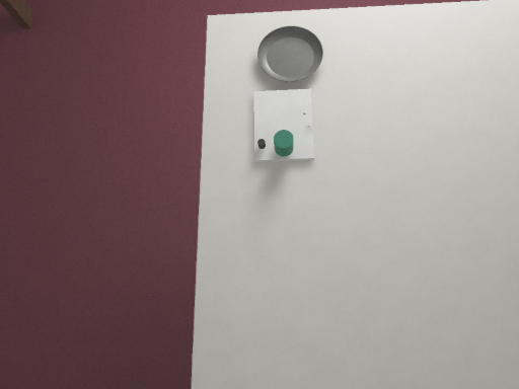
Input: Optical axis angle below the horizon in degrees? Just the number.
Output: 71
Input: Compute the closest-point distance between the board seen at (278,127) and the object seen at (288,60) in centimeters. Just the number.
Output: 2
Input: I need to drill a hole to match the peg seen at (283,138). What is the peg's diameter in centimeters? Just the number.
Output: 5
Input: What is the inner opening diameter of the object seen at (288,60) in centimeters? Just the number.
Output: 17
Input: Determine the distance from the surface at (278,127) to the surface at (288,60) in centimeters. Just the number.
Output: 20
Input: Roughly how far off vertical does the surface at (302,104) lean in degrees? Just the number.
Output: 90
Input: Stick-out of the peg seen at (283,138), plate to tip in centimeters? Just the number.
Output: 5
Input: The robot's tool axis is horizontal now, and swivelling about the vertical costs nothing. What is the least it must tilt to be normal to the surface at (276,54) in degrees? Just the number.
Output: 90
